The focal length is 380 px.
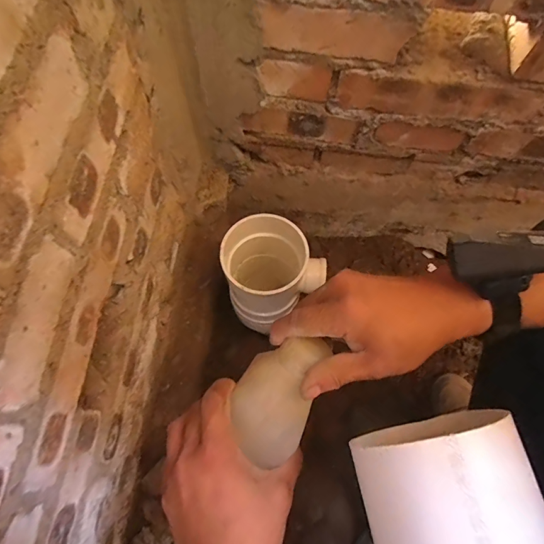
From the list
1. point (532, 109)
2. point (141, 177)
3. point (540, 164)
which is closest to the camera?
point (141, 177)

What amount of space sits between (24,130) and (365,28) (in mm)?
326

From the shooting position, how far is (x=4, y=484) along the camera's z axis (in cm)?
23.5

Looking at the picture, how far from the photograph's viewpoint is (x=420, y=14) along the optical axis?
1.179 feet

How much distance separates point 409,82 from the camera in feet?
1.414

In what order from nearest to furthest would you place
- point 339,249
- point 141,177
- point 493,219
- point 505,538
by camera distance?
point 505,538 < point 141,177 < point 493,219 < point 339,249

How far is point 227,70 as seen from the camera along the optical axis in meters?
0.444

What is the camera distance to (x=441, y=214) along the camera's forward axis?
0.655 m

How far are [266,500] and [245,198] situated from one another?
1.606 ft

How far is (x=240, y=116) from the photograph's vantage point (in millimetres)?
514

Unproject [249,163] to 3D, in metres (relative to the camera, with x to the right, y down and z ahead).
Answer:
(-0.036, -0.170, 0.601)

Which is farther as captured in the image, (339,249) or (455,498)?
(339,249)

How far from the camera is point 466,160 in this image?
544 mm

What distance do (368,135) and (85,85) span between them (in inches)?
14.23

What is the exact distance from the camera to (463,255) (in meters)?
0.275

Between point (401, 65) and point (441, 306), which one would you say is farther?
point (401, 65)

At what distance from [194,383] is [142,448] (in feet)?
0.421

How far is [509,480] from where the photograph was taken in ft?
0.757

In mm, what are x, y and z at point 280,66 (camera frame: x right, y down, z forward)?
(10, -233, 434)

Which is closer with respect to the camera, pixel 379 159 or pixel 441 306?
pixel 441 306

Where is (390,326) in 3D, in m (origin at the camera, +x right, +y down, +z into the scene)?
(0.088, 0.040, 0.284)

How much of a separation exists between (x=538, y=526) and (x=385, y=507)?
0.289ft

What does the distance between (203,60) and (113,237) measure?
0.770ft
